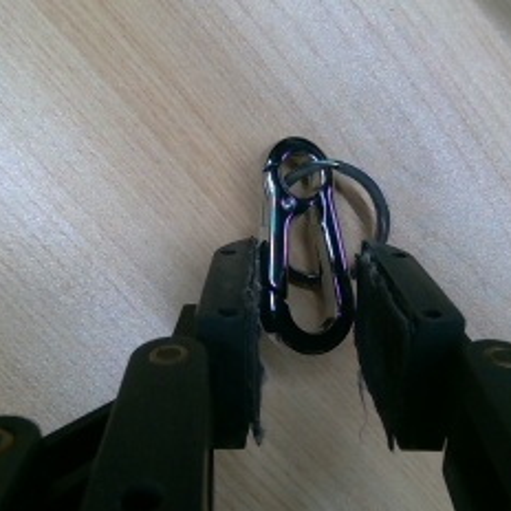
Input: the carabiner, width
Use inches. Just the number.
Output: 0.6
